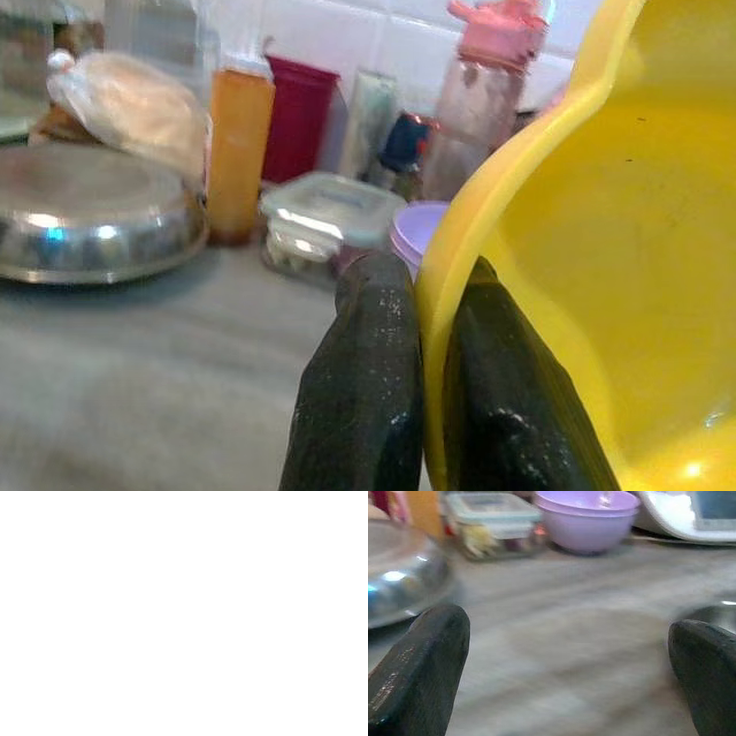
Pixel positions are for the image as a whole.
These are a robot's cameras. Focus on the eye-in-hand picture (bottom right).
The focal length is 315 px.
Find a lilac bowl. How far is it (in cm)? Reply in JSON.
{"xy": [585, 513], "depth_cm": 38.0}
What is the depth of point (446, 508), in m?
0.408
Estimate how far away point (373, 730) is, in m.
0.054
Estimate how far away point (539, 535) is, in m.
0.482
